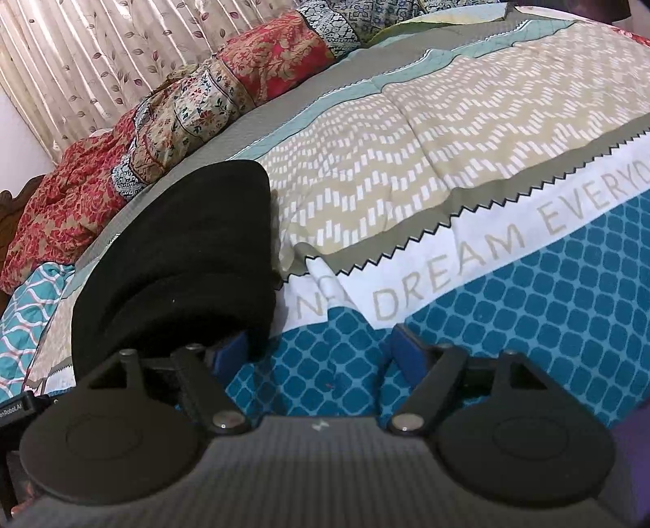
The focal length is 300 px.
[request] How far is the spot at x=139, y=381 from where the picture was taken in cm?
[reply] Depth: 6.6cm.
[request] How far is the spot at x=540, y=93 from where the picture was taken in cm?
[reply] Depth: 18.6cm.
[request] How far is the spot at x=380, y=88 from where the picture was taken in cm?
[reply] Depth: 36.2cm.
